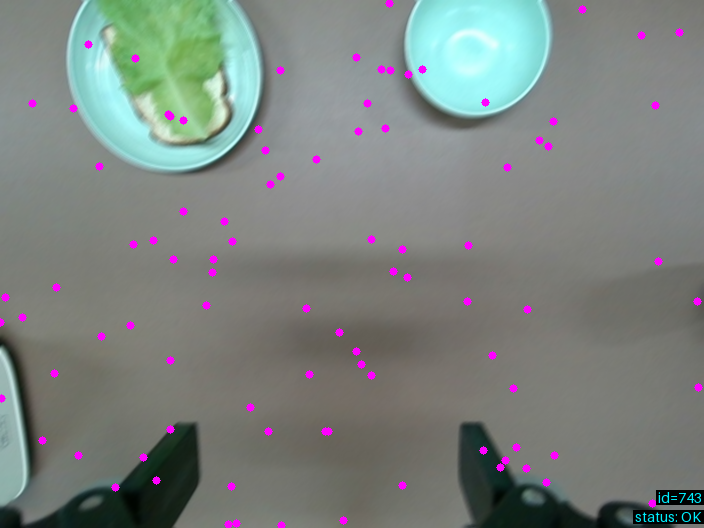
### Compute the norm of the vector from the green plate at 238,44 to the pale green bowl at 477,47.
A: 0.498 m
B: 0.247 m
B

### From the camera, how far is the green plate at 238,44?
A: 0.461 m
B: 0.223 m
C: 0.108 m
A

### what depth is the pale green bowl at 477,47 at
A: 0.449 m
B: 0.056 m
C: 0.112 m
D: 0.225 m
A

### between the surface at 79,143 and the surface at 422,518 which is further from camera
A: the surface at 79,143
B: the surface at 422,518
B

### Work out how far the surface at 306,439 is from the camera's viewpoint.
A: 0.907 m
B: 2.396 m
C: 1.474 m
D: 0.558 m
D

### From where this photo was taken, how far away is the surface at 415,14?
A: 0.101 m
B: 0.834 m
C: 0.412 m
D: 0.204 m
C

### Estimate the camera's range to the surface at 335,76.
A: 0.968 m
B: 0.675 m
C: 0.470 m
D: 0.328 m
C

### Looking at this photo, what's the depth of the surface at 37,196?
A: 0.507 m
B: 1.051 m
A

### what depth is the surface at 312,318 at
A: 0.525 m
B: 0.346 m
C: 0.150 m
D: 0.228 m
A

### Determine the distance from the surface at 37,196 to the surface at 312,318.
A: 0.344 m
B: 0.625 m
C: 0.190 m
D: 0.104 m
A

